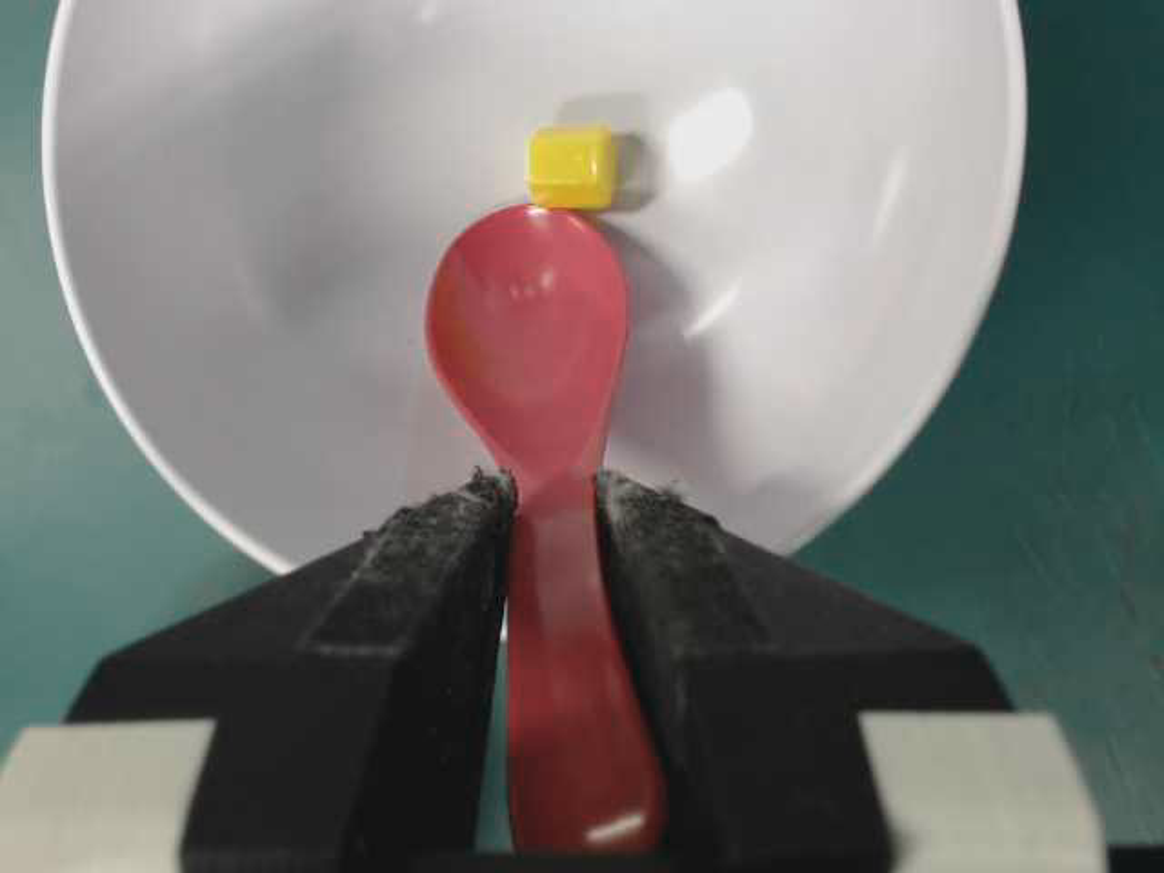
Query: Can you estimate how wide the tiny yellow hexagonal prism block at (571, 159) actually is? Reply in plain English.
Result: The physical width of the tiny yellow hexagonal prism block at (571, 159) comes out to 1.6 centimetres.
Query: What's the as-the-crow-flies distance from the tiny yellow hexagonal prism block at (571, 159) to the white bowl at (268, 168)? Reply in plain English.
Result: The vector from the tiny yellow hexagonal prism block at (571, 159) to the white bowl at (268, 168) has a length of 5.6 centimetres.
Query: Give the depth of the tiny yellow hexagonal prism block at (571, 159) relative to the camera. Reply in plain English.
Result: The estimated depth of the tiny yellow hexagonal prism block at (571, 159) from the camera is 21.6 centimetres.
